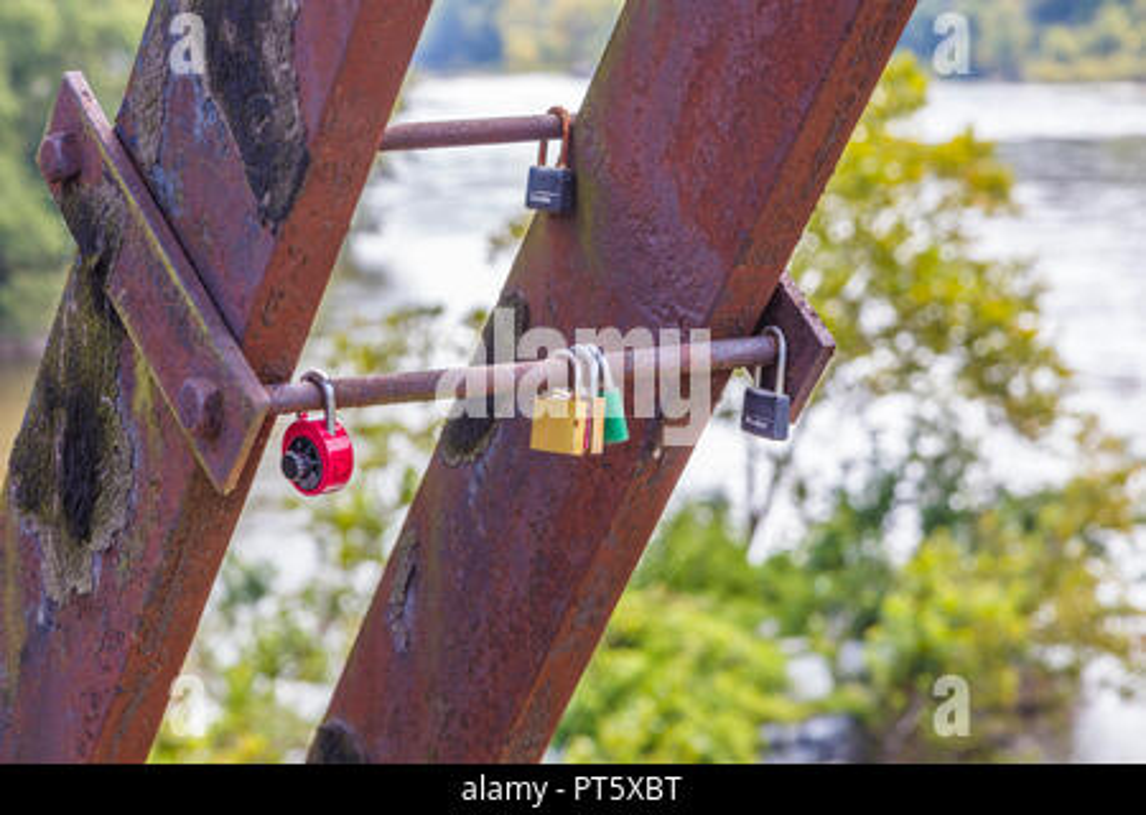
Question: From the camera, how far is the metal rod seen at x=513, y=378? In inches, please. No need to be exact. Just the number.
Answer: 53

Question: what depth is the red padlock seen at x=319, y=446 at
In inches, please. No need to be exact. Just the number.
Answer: 55

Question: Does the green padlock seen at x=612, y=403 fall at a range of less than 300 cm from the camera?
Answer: Yes.

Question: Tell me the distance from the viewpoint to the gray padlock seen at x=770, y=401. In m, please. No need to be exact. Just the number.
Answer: 1.49

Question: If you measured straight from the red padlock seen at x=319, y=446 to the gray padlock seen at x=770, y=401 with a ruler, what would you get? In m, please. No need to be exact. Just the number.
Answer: 0.32

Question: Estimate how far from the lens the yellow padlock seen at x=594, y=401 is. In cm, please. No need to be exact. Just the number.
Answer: 137

